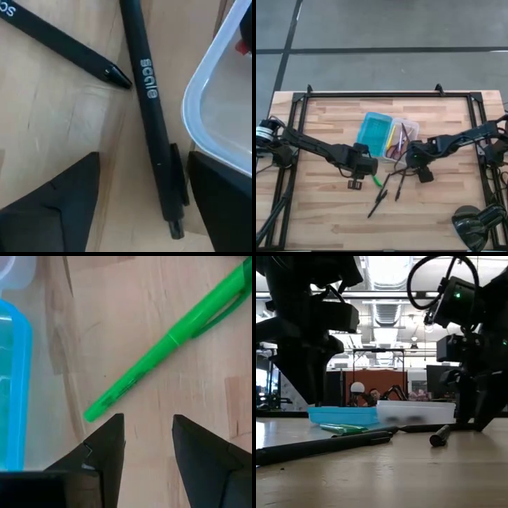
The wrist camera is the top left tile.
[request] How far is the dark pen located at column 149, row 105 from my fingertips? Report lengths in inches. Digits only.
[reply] 1.2
